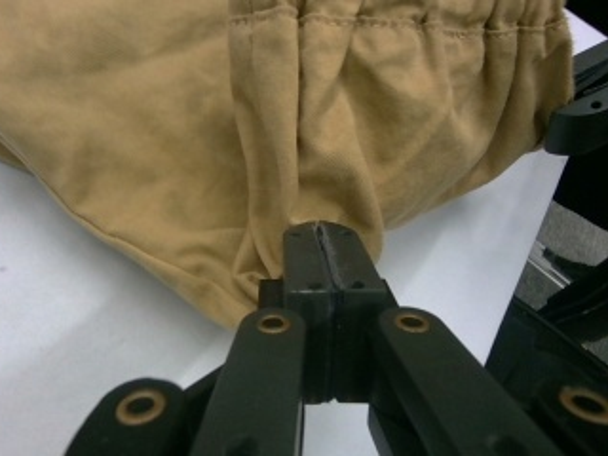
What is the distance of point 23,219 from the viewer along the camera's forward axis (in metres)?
0.129

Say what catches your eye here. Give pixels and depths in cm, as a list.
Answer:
- garment (194, 124): 14.4 cm

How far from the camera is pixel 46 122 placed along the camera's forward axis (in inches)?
4.38

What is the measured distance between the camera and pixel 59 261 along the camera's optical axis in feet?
0.417

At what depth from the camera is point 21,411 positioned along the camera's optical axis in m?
0.106

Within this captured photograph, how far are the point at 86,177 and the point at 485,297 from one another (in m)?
0.166

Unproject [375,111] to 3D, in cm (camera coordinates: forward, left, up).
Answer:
(12.7, -2.2, 3.6)

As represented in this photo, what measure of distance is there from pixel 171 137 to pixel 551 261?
132.7cm

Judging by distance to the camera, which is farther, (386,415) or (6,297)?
(6,297)

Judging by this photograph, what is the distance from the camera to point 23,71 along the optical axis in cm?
11.2

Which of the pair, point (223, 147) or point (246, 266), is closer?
point (246, 266)

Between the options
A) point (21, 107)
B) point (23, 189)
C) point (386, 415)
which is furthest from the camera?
point (23, 189)

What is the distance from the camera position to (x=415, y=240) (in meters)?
0.187

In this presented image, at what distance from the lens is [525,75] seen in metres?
0.127

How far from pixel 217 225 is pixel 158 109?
45 millimetres

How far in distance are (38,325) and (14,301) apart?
0.011m

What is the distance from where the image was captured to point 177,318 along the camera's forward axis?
0.132 meters

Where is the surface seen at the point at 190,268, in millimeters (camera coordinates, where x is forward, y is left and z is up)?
(122, 34, -12)
